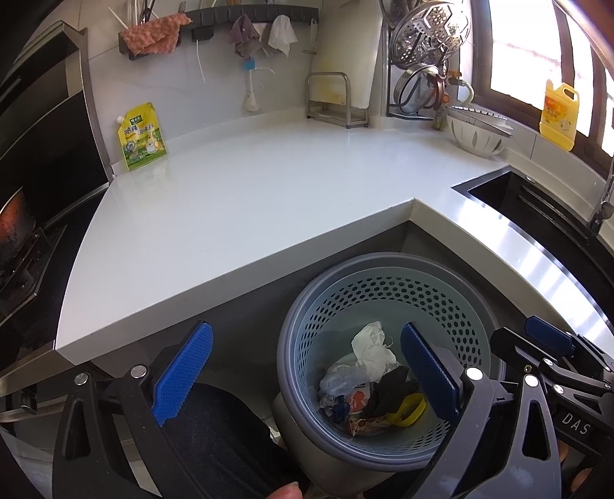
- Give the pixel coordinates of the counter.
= column 238, row 214
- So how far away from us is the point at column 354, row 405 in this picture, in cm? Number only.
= 35.7
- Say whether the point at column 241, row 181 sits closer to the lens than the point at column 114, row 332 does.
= no
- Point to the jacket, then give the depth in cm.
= no jacket in this image
